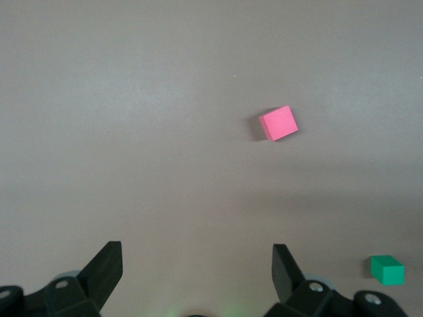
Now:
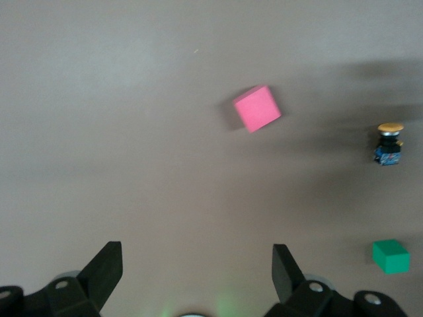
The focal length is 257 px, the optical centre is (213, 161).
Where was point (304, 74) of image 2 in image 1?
[317, 102]
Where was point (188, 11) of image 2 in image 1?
[232, 46]
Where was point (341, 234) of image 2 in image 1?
[342, 245]
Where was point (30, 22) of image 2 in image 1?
[110, 41]
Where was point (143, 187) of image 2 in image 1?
[173, 183]
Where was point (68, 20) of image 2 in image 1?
[139, 42]
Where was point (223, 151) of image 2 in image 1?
[246, 158]
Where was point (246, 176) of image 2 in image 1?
[263, 181]
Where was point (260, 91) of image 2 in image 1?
[283, 108]
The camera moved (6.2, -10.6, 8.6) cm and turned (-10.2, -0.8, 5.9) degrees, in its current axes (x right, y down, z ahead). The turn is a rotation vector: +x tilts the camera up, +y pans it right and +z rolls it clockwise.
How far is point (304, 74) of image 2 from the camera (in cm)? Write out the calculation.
Match in image 1: (317, 102)
Lens distortion: small
Without the rotation = (317, 102) rotated by (10.2, 0.8, -5.9) degrees = (318, 39)
Parallax in y = 39 − 74 = -35 px
Pixels from centre = 39 − 161 = -122 px
Depth = (focal length × move down − pixels from centre × move ahead) / parallax = (257 × (-10.6) − (-122) × 8.6) / (-35) = (-2724.2 − (-1049.2)) / (-35) = -1675 / (-35) = 47.9 cm
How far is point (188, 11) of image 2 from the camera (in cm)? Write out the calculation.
Match in image 1: (232, 46)
Lens distortion: small
Without the rotation = (232, 46) rotated by (10.2, 0.8, -5.9) degrees = (222, -16)
Parallax in x = 222 − 188 = 34 px
Pixels from centre = 222 − 213 = 9 px
Depth = (focal length × move right − pixels from centre × move ahead) / parallax = (257 × 6.2 − 9 × 8.6) / 34 = (1593.4 − 77.4) / 34 = 1516 / 34 = 44.6 cm
